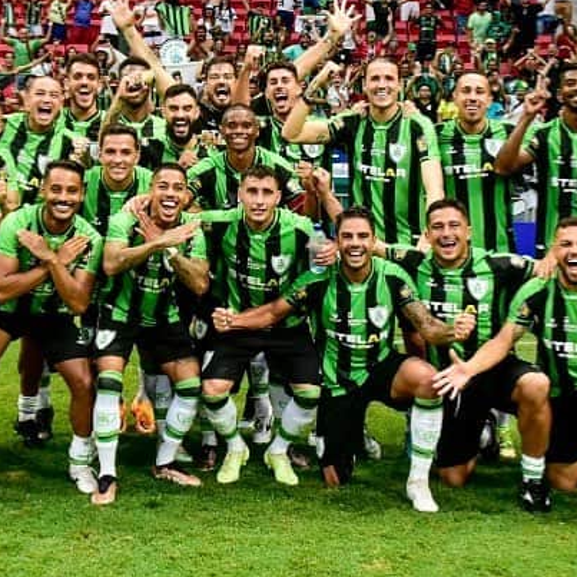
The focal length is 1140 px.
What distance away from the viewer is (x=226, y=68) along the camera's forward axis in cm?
757

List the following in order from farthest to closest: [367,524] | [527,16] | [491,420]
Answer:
[527,16]
[491,420]
[367,524]

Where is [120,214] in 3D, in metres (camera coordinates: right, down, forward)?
(-0.92, -0.41, 6.23)

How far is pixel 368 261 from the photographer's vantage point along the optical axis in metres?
6.07

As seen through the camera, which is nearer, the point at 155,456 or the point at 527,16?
the point at 155,456

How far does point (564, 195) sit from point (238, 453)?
7.96 ft

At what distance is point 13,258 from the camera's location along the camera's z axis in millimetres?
5945

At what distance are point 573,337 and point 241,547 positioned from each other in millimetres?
2024

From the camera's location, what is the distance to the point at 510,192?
717 centimetres

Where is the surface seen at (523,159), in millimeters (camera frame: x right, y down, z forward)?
(1376, -758, 6689)

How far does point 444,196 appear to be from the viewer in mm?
6875

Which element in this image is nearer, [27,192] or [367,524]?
[367,524]

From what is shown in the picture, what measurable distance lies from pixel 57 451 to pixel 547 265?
3.04 m

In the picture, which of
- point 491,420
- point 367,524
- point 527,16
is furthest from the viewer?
point 527,16

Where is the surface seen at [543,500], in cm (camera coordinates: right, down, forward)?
(126, 104, 588)

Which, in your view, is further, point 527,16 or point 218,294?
point 527,16

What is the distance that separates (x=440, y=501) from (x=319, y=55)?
3187 millimetres

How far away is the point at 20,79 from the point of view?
1562 cm

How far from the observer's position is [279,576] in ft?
16.1

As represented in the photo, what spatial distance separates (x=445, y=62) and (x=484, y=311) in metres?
11.3

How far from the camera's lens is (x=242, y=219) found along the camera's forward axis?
6.26 m

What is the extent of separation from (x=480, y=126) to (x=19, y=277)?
2.88 metres

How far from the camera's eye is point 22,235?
18.8 ft
